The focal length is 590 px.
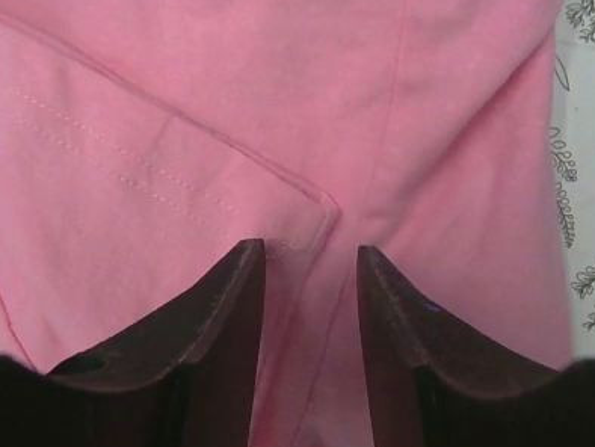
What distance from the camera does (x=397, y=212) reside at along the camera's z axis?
0.505 feet

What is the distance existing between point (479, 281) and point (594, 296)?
35 mm

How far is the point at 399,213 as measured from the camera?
0.505 ft

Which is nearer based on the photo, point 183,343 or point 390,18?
point 183,343

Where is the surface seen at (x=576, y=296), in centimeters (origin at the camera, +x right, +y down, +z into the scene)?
(7.7, 2.0, 16.3)

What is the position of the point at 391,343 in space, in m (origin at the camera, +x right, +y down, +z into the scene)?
(0.014, 0.017, 0.087)

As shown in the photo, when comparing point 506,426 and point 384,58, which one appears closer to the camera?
point 506,426

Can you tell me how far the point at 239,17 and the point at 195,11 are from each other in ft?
0.038

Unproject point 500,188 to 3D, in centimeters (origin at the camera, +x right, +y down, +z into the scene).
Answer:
(5.3, -0.9, 15.2)

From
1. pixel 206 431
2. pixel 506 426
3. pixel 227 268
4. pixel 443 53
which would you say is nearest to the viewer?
pixel 506 426

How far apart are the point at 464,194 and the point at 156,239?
0.081 meters

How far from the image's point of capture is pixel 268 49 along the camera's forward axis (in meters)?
0.151

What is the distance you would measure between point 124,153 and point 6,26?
46mm

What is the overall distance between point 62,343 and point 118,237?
3.2cm

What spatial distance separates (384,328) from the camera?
93 millimetres

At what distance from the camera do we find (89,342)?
0.521ft

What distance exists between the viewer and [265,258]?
0.487 ft

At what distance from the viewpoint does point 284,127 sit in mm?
154

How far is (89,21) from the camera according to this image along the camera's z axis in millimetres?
156

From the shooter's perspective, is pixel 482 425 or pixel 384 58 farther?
pixel 384 58

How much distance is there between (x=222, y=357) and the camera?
0.280ft

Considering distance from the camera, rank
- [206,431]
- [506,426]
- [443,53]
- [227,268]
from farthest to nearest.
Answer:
[443,53]
[227,268]
[206,431]
[506,426]

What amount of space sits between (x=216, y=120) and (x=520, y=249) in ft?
0.286
